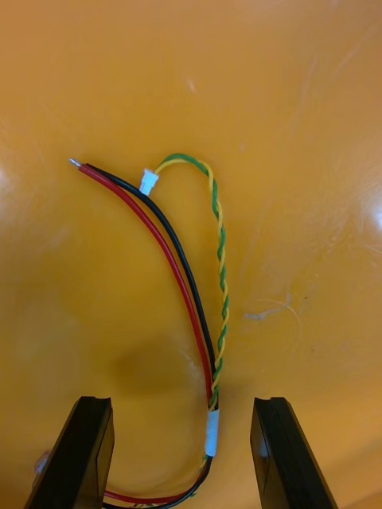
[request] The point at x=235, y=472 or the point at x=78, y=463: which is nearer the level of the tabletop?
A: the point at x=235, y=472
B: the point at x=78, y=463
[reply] A: the point at x=235, y=472
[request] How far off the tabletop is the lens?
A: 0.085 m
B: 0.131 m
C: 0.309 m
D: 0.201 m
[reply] A: 0.085 m
